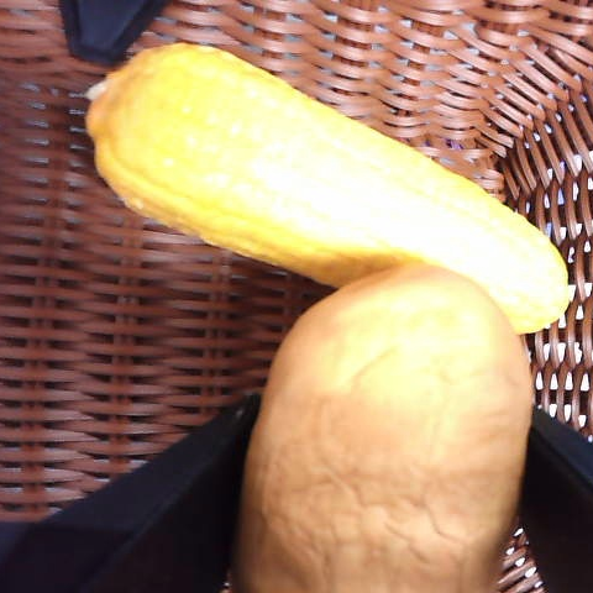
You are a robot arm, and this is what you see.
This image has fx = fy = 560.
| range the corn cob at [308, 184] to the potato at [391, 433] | 6.5 centimeters |
